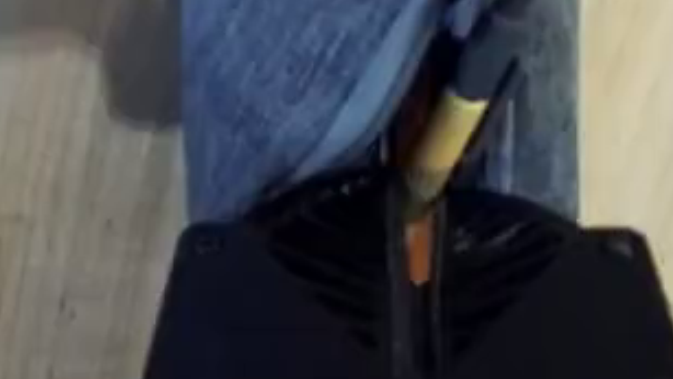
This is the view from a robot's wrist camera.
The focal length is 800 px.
* **closer to viewer the spot at pixel (606, 369) vs the spot at pixel (571, 12):** spot at pixel (606, 369)
* **closer to viewer the spot at pixel (608, 79) vs the spot at pixel (373, 44):** spot at pixel (373, 44)
* **closer to viewer the spot at pixel (303, 338) vs the yellow-orange pen seen at (446, 136):** spot at pixel (303, 338)
* **camera range to the spot at pixel (108, 5) (metres):** 0.215
* **depth reading for the spot at pixel (40, 145) (metres):** 0.225
* **measured distance the yellow-orange pen seen at (446, 136) to the spot at pixel (40, 145) (metres):** 0.115
* **real distance the spot at pixel (571, 12) to the spot at pixel (608, 79) (metres):** 0.132
* **straight-line distance the spot at pixel (606, 369) to the spot at pixel (303, 338) (metres):** 0.049
